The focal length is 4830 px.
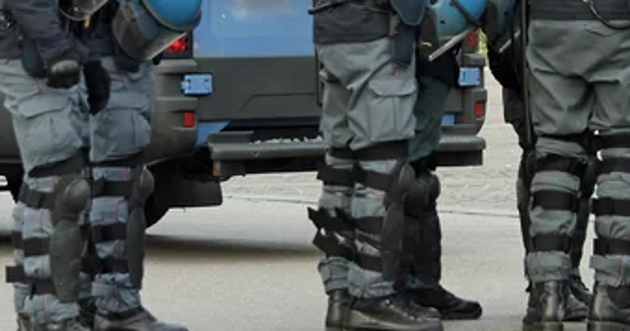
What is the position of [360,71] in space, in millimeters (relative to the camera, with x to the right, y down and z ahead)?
(166, -345, 17642)

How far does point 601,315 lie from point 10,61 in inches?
113

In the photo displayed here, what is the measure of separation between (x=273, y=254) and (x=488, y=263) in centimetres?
150

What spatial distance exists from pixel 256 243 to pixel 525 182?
21.1 feet

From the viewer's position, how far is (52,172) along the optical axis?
16.1 metres

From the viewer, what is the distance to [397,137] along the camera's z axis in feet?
57.7

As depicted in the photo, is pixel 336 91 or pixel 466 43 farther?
pixel 466 43

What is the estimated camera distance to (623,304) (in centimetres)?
1787

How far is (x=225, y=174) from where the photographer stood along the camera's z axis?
22.5m

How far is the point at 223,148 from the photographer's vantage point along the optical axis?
22.3m

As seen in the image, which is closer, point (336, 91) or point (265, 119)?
point (336, 91)

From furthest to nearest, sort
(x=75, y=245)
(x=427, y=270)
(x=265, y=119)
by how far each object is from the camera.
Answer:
1. (x=265, y=119)
2. (x=427, y=270)
3. (x=75, y=245)

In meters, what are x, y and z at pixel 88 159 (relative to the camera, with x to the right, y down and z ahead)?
(-0.81, -0.02, 17.30)

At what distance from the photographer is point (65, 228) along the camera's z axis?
1610 centimetres

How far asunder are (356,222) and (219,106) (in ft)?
15.6

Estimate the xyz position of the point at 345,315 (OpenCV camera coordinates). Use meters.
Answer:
(0.11, 0.55, 17.82)

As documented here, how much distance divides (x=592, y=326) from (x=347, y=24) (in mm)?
1446

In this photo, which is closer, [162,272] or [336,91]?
[336,91]

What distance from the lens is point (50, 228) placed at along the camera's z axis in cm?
1615

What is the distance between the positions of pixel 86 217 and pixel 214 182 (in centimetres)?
702

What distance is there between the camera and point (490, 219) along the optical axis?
1087 inches

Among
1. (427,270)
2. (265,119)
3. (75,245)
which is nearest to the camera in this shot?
(75,245)

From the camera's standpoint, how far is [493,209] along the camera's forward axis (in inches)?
1123
